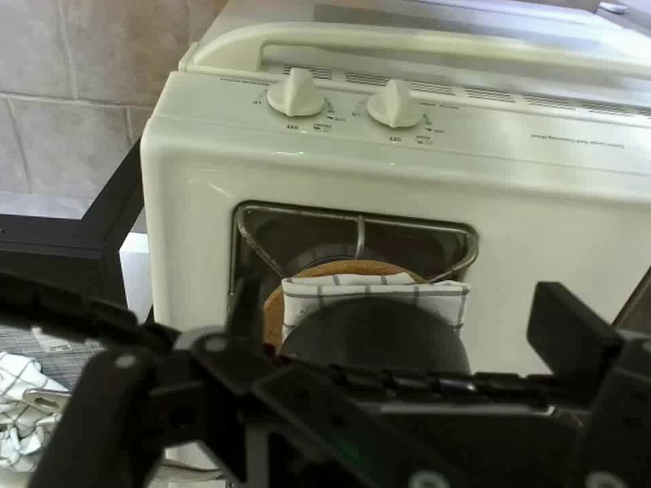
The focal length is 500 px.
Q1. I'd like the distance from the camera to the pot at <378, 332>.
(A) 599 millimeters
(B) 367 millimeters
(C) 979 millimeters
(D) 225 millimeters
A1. B

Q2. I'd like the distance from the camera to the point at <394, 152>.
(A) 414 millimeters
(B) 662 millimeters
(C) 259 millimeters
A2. A

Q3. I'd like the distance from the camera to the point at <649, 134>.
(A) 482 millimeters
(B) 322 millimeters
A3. A

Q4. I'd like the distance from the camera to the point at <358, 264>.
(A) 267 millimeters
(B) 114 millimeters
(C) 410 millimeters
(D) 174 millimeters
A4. C

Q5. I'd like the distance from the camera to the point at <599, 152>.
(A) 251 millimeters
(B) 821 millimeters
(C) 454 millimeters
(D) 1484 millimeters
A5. C

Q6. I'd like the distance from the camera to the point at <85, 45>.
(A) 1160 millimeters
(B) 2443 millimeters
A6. A

